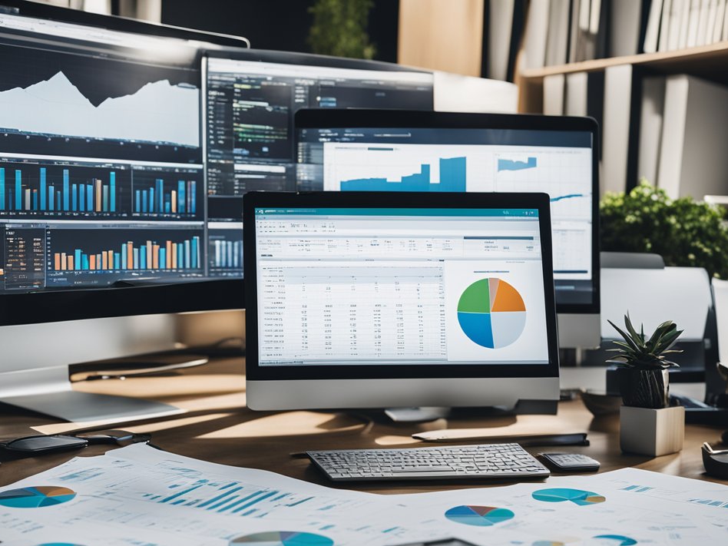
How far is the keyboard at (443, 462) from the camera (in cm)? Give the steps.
Edge pixels: (316, 465), (539, 461)
Actual size ≈ 25.5 cm
Size in pixels = √((539 − 316)² + (465 − 461)²) = 223 px
Focal length ≈ 820 px
Distance from the camera = focal length × actual size ÷ size in pixels = 820 × 25.5 ÷ 223 = 93.8 cm
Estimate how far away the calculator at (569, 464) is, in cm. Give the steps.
Edge pixels: (542, 462), (600, 463)
Actual size ≈ 6.9 cm
Size in pixels = √((600 − 542)² + (463 − 462)²) = 58 px
Distance from the camera = focal length × actual size ÷ size in pixels = 820 × 6.9 ÷ 58 = 97.6 cm
